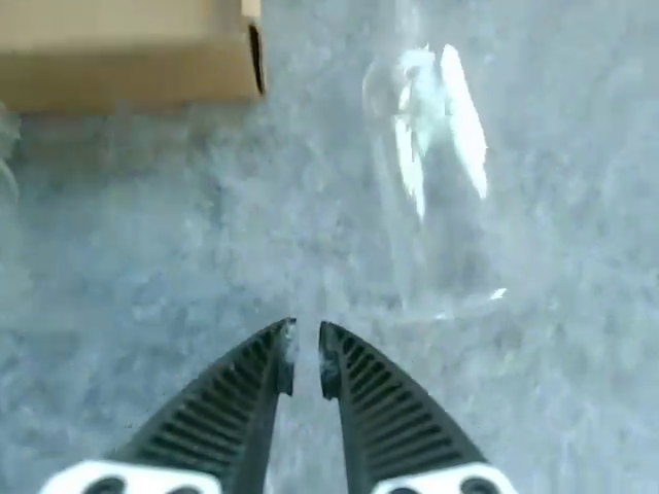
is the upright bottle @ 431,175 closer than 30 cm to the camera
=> Yes
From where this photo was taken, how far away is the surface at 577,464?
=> 14.9 cm
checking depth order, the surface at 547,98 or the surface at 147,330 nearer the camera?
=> The surface at 147,330
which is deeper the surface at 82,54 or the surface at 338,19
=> The surface at 338,19
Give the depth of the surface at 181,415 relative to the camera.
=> 9.0 cm
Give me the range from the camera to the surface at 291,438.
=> 14.7 cm
